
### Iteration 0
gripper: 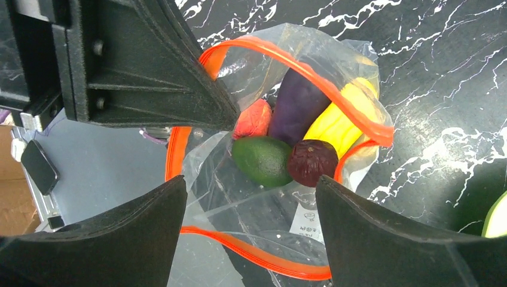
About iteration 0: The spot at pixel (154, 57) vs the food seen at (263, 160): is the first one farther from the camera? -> no

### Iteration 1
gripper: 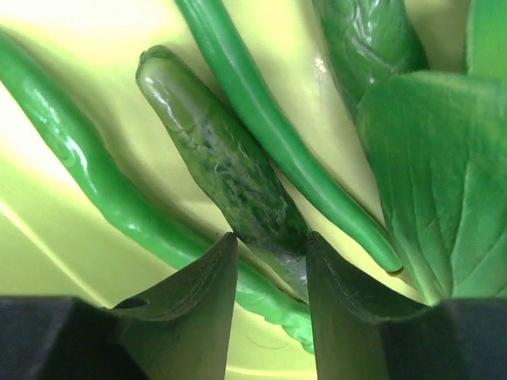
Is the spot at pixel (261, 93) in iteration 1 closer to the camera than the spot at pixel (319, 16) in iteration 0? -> yes
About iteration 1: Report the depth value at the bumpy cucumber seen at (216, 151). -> approx. 11.8 cm
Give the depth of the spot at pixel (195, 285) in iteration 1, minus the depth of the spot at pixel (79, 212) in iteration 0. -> -51.6 cm
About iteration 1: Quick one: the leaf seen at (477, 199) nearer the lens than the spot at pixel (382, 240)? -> yes
